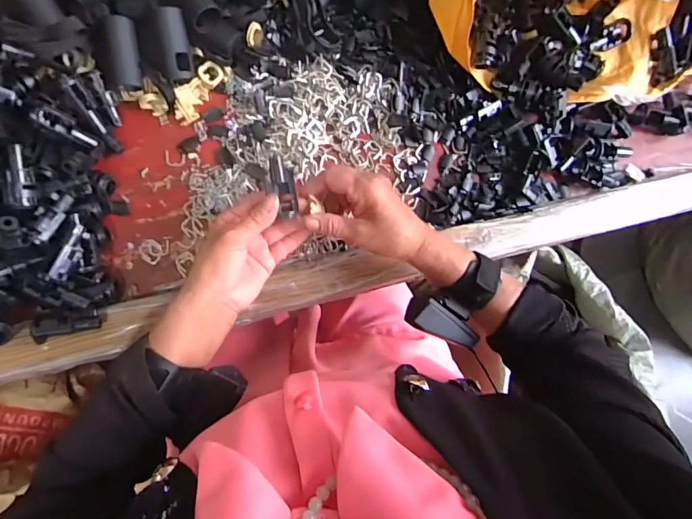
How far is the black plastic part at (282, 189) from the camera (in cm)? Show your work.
Edge pixels: (275, 154), (285, 218)
True size ≈ 5.6 cm
Apparent size = √((285 − 275)² + (218 − 154)²) = 65 px
Focal length ≈ 420 px
Distance = focal length × true size / apparent size = 420 × 5.6 / 65 = 36.2 cm
